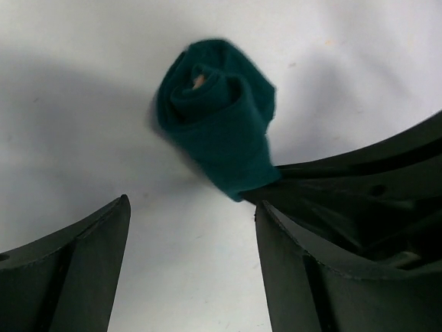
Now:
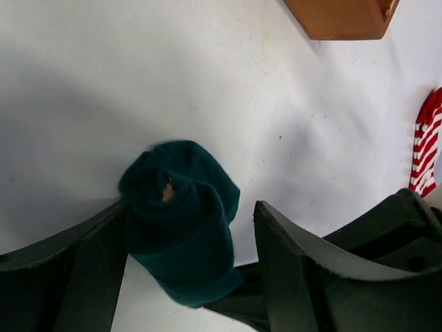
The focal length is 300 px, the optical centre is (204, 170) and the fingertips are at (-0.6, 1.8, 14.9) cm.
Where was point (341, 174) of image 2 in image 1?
[375, 113]
